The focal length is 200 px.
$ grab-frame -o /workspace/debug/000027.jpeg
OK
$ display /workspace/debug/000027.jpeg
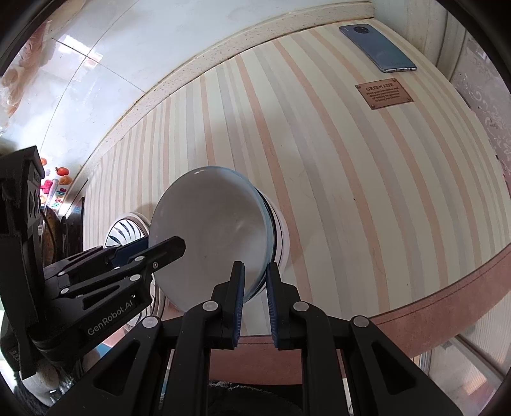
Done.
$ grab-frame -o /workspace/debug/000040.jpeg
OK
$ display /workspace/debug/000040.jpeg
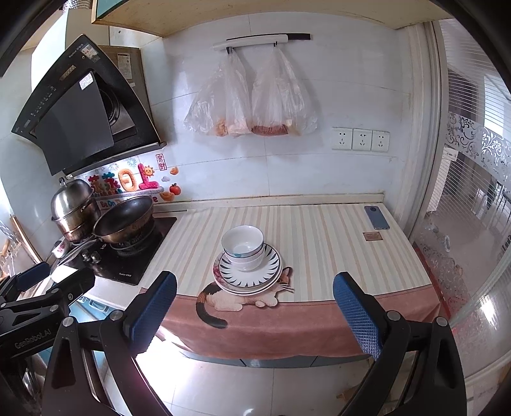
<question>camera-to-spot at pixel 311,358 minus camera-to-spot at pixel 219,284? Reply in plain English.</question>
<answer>Relative to the spot at pixel 219,284, the spot at pixel 311,358 is further back by 17.3 centimeters.</answer>
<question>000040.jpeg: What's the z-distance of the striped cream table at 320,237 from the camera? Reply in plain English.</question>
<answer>Relative to the camera, the striped cream table at 320,237 sits at a depth of 68.1 centimeters.</answer>
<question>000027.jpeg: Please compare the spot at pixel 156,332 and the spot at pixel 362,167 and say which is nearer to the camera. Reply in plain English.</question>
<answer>In the depth comparison of the spot at pixel 156,332 and the spot at pixel 362,167, the closer one is the spot at pixel 156,332.</answer>
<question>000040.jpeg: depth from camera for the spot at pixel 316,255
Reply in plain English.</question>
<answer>The z-distance from the camera to the spot at pixel 316,255 is 61.8 centimeters.</answer>
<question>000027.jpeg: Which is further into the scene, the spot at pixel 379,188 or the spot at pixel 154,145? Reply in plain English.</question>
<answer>Between the spot at pixel 379,188 and the spot at pixel 154,145, the one lying at greater depth is the spot at pixel 154,145.</answer>
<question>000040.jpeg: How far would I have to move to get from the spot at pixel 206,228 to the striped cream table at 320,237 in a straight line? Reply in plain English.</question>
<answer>The straight-line distance between the spot at pixel 206,228 and the striped cream table at 320,237 is 45.1 centimeters.</answer>
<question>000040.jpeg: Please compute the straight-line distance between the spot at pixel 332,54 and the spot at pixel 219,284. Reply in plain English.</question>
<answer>From the spot at pixel 332,54 to the spot at pixel 219,284 it is 83.7 centimeters.</answer>
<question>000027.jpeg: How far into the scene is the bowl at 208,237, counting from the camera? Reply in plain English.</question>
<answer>Seen from the camera, the bowl at 208,237 lies at a depth of 18.7 centimeters.</answer>
